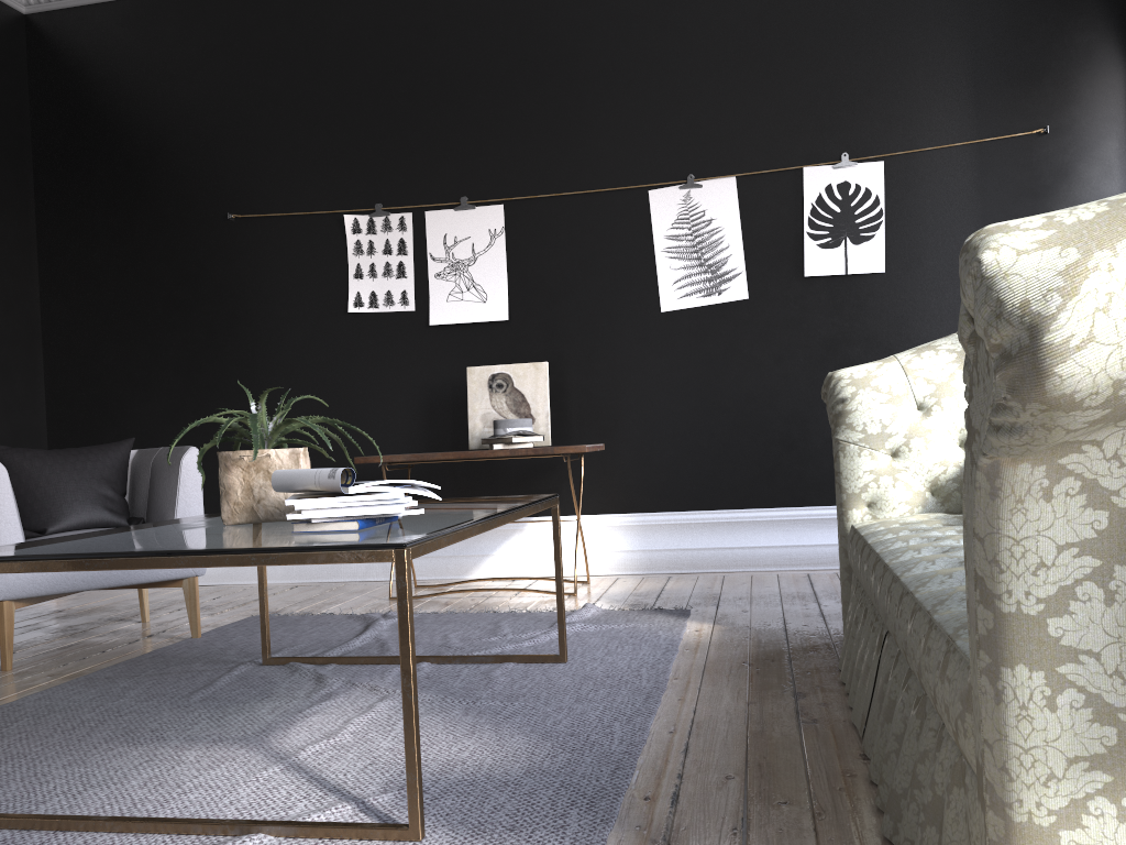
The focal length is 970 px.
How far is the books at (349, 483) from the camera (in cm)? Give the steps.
Endpoints: (272, 484), (438, 485)
Actual span ≈ 40.1 cm
Apparent span = √((438 - 272)² + (485 - 484)²) = 166 px
Distance = focal length × actual span / apparent span = 970 × 40.1 / 166 = 234.3 cm
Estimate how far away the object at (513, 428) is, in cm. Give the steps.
Endpoints: (484, 434), (543, 437)
Actual span ≈ 29.6 cm
Apparent span = √((543 - 484)² + (437 - 434)²) = 59 px
Distance = focal length × actual span / apparent span = 970 × 29.6 / 59 = 486.6 cm
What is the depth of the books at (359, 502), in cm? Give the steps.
Endpoints: (286, 504), (412, 499)
Actual span ≈ 29.7 cm
Apparent span = √((412 - 286)² + (504 - 499)²) = 126 px
Distance = focal length × actual span / apparent span = 970 × 29.7 / 126 = 228.6 cm
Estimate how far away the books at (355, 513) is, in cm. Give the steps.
Endpoints: (286, 517), (422, 508)
Actual span ≈ 32.5 cm
Apparent span = √((422 - 286)² + (517 - 508)²) = 136 px
Distance = focal length × actual span / apparent span = 970 × 32.5 / 136 = 231.8 cm
